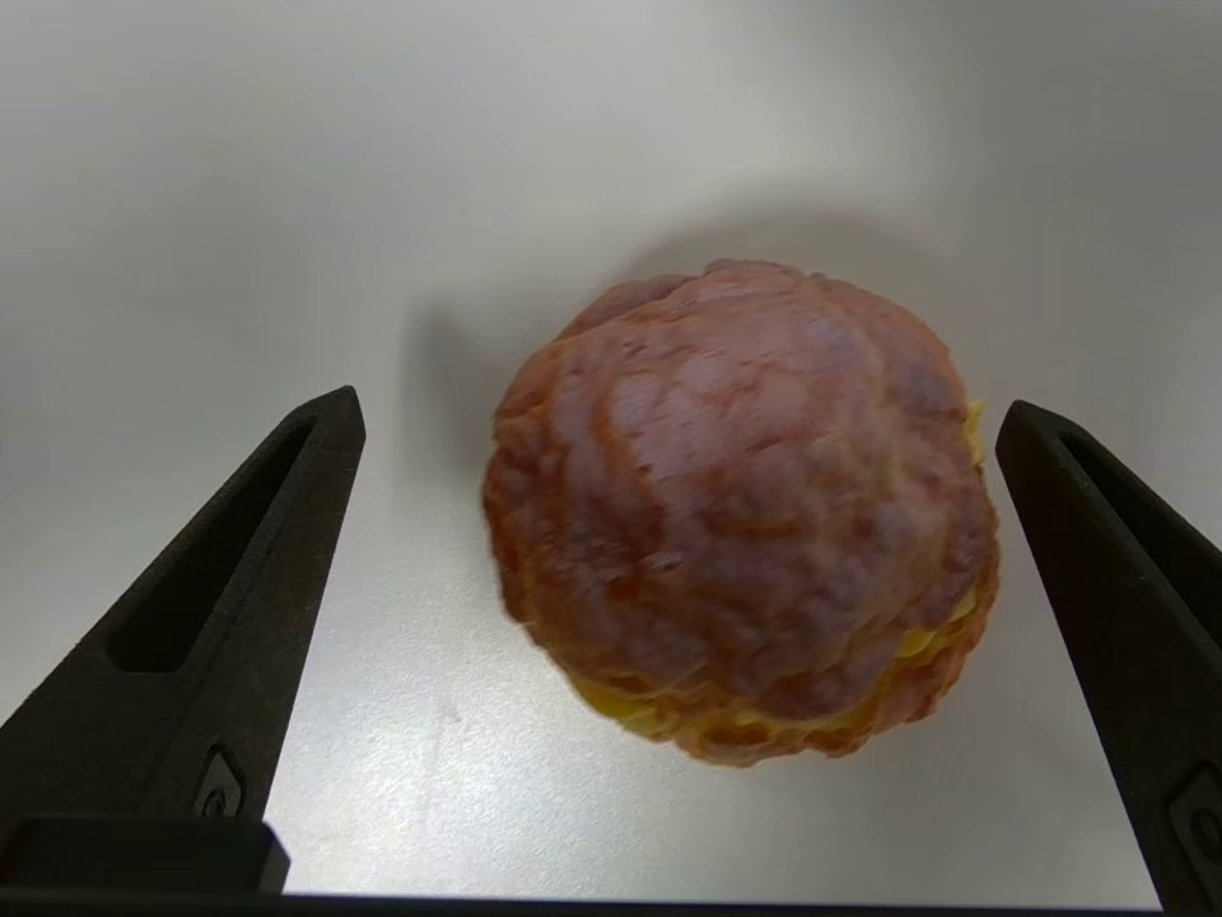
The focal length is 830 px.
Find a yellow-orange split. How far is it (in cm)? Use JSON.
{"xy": [742, 508], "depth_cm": 9.4}
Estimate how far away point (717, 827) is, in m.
0.157
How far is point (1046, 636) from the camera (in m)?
0.152
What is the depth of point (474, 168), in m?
0.149
